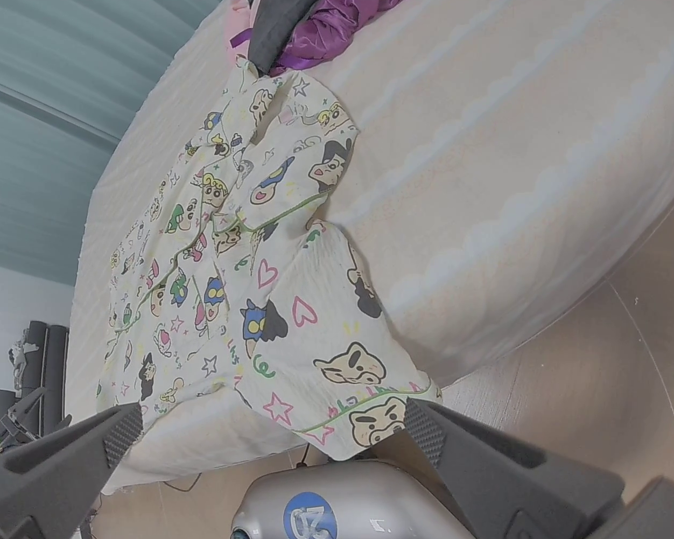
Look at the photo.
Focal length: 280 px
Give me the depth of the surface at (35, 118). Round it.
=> About 0.85 m.
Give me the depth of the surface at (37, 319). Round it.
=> About 1.48 m.
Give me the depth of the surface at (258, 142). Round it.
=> About 0.32 m.
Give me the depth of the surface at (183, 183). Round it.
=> About 0.39 m.
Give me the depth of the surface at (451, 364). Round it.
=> About 0.22 m.
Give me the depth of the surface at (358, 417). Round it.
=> About 0.20 m.
